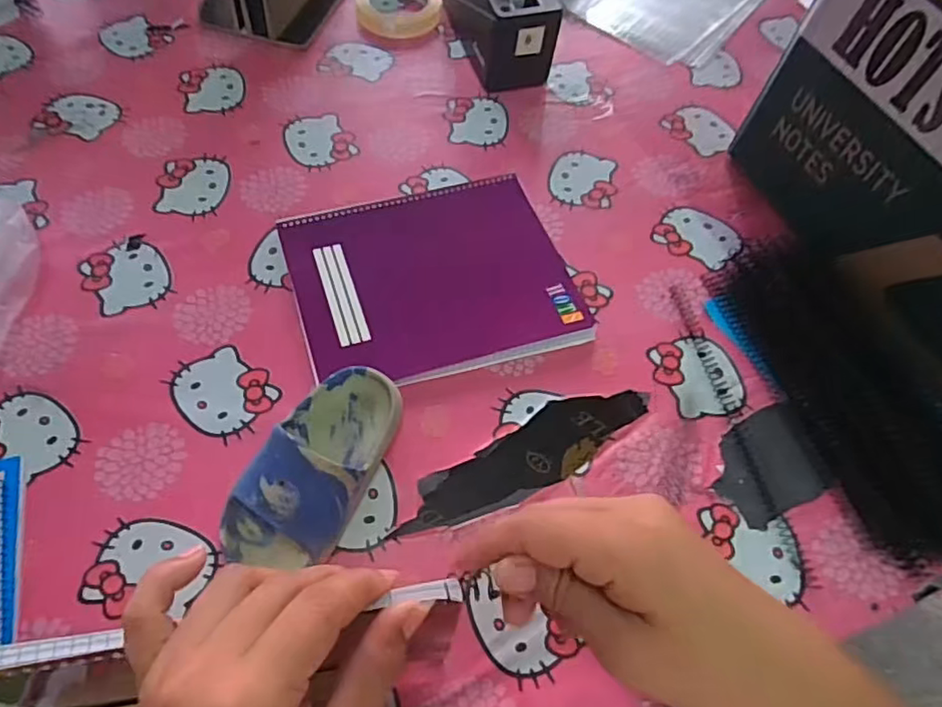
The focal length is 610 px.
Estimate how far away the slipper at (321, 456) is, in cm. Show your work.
Edge pixels: (367, 367), (259, 567)
Physical span across the line of sight: about 16.7 cm
Span in pixels = sqrt((367 - 259)^2 + (567 - 367)^2) = 227 px
Distance = focal length * physical span / span in pixels = 610 * 16.7 / 227 = 44.9 cm
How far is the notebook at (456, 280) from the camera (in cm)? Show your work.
Edge pixels: (299, 318), (565, 262)
Physical span across the line of sight: about 25.4 cm
Span in pixels = sqrt((565 - 299)^2 + (318 - 262)^2) = 272 px
Distance = focal length * physical span / span in pixels = 610 * 25.4 / 272 = 57.0 cm
